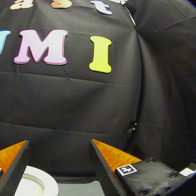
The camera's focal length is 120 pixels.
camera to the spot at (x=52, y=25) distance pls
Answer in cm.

65.0 centimetres

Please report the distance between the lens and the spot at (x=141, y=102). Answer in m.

0.839 metres

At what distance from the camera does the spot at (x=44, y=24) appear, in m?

0.632 metres

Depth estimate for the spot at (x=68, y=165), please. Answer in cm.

67.0 centimetres

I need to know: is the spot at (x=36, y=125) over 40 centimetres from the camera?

yes

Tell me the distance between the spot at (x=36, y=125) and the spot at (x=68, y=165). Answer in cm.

39.1 centimetres

